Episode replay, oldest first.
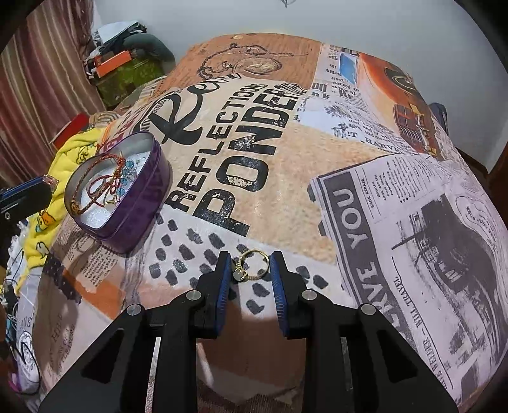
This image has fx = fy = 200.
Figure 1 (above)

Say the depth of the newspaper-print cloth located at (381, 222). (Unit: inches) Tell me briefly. Roughly 4.7 inches from the viewpoint.
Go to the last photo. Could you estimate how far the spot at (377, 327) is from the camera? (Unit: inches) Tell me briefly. I'd estimate 2.1 inches.
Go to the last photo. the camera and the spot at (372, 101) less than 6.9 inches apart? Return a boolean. false
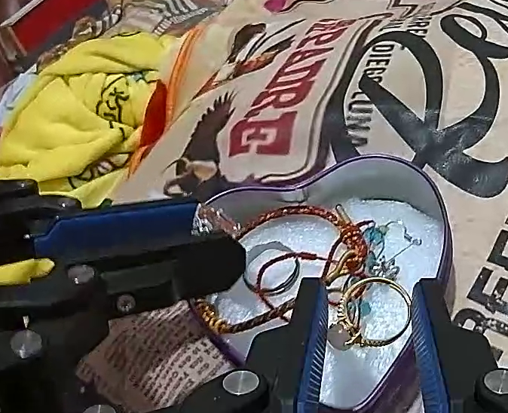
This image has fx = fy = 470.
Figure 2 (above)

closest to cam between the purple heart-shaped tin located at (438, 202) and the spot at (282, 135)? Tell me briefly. It looks like the purple heart-shaped tin located at (438, 202) is nearer.
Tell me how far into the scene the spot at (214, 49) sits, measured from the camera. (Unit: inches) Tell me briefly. Close to 18.7 inches.
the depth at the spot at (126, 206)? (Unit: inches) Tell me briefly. It's about 5.7 inches away.
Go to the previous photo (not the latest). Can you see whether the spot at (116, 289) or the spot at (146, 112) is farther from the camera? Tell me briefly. The spot at (146, 112), I'd say.
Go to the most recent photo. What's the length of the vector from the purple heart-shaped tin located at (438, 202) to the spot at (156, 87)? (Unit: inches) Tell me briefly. The distance is about 14.7 inches.
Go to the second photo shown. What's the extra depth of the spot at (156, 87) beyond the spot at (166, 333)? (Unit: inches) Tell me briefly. Estimated 10.8 inches.
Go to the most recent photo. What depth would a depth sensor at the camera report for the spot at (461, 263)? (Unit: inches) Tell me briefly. Somewhere near 6.8 inches.
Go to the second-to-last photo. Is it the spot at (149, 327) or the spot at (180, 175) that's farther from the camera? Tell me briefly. The spot at (180, 175) is farther.
